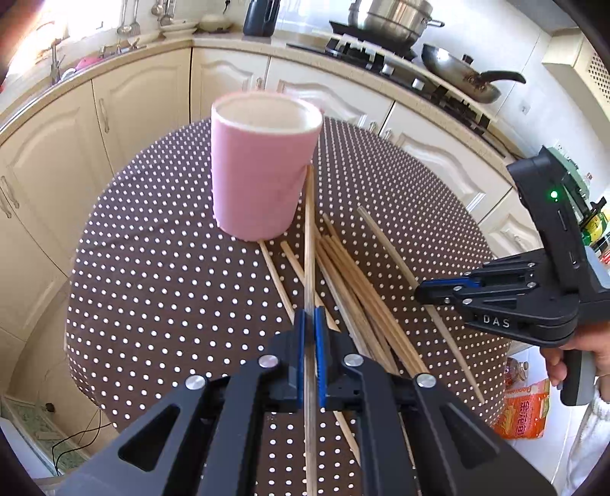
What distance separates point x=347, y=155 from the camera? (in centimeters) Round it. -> Around 32 cm
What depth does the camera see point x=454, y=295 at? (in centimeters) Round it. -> Around 17 cm
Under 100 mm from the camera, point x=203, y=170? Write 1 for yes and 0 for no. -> 0
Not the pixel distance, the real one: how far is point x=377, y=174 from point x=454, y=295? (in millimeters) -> Around 212 mm
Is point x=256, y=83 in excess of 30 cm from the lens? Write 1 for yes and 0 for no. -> 1
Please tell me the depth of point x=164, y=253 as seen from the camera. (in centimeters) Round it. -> Around 17 cm
